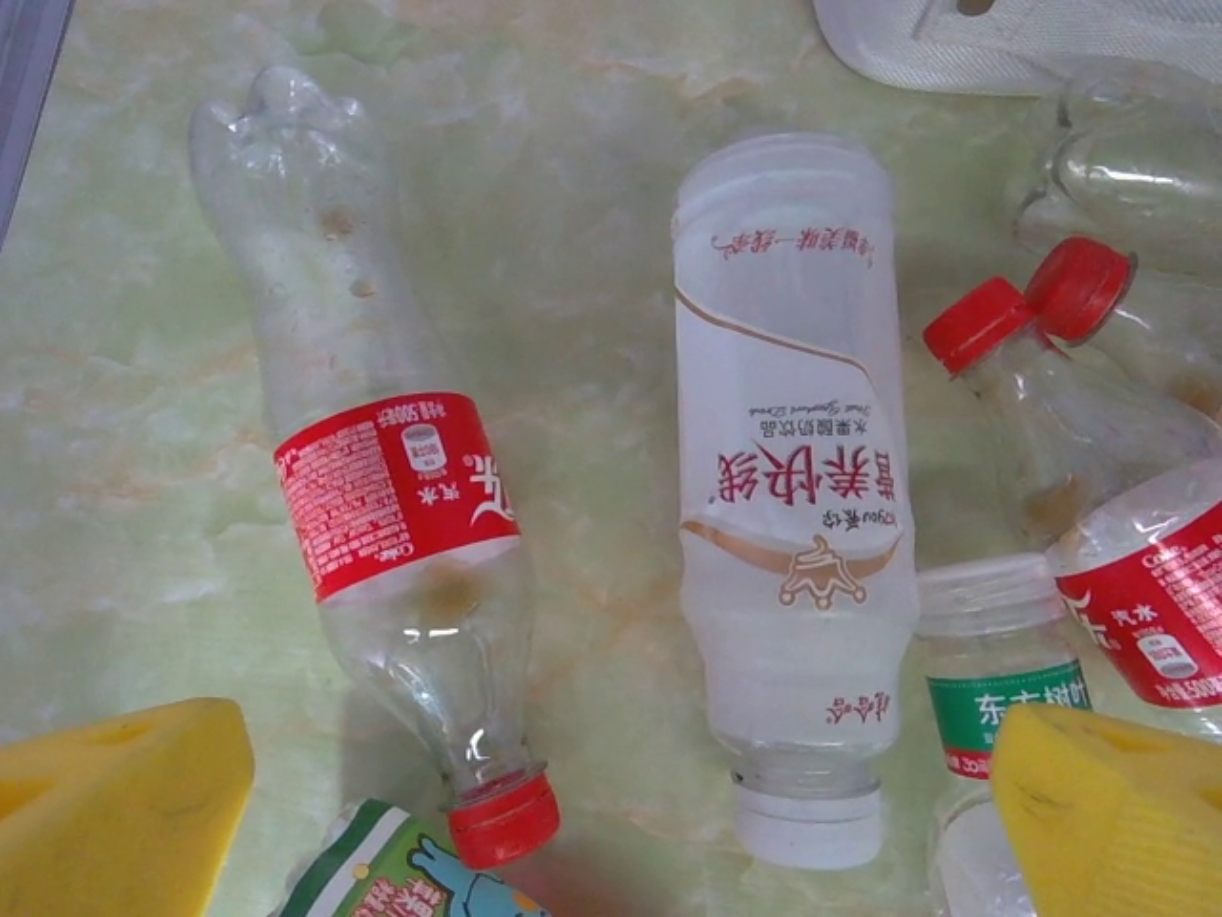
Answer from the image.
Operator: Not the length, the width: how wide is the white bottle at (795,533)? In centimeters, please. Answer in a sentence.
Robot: In reality, the white bottle at (795,533) is 5.9 centimeters wide.
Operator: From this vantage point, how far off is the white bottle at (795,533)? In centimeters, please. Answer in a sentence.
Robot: In this image, the depth of the white bottle at (795,533) is roughly 18.9 centimeters.
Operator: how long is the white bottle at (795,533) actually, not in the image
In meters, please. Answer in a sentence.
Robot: The longest visible dimension of the white bottle at (795,533) is 0.196 meters.
